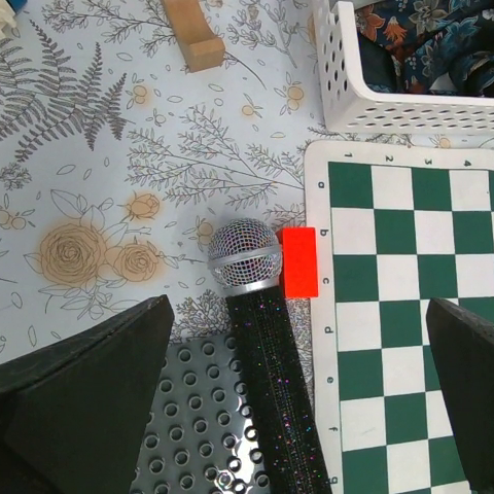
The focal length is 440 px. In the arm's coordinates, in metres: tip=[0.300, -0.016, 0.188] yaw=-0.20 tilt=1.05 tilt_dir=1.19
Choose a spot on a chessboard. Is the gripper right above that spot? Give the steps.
Chessboard: pixel (491, 231)
Spot straight below the gripper: (231, 311)
Error right in the picture ≈ 0.232 m
Error up in the picture ≈ 0.070 m
Picture right, in the arm's axes = (cos(yaw), sin(yaw)) = (cos(-0.20), sin(-0.20)) = (0.980, -0.199)
Picture up, in the arm's axes = (-sin(yaw), cos(yaw)) = (0.199, 0.980)
Move = error right × picture right + error up × picture up = 0.232 × (0.980, -0.199) + 0.070 × (0.199, 0.980) = (0.241, 0.022) m
Target = tip + move = (0.300, -0.016) + (0.241, 0.022) = (0.541, 0.006) m
Length of the move = √(0.241² + 0.022²) = 0.242 m
Lined up (within 0.02 m)? 0.242 ≥ 0.02, so no
